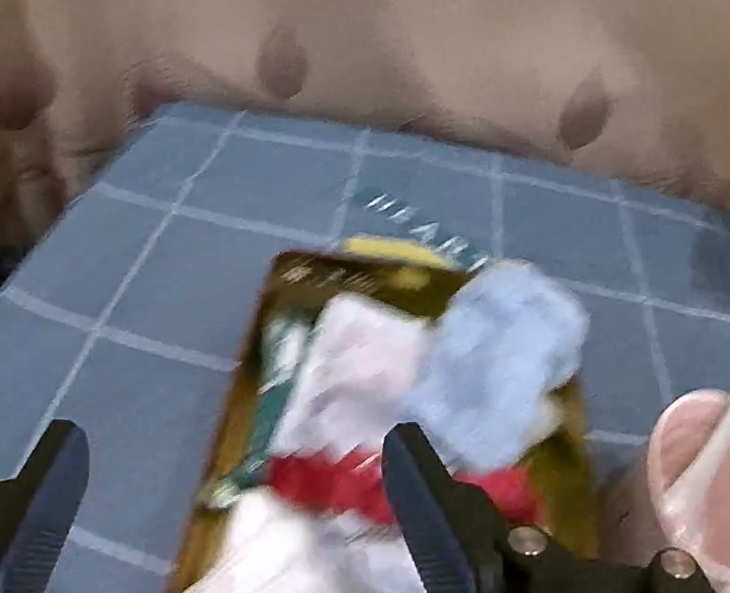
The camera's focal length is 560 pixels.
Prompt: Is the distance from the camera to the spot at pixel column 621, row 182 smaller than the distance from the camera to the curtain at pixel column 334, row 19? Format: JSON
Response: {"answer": false}

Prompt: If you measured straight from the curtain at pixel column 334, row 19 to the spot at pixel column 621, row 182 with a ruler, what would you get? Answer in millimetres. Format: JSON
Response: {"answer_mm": 313}

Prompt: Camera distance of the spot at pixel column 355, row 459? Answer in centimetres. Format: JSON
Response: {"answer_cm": 21.9}

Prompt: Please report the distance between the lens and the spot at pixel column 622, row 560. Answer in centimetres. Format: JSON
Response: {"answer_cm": 22.6}

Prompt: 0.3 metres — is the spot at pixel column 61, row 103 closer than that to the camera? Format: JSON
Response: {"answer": false}

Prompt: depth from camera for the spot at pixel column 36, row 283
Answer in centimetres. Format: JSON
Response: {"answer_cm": 32.3}

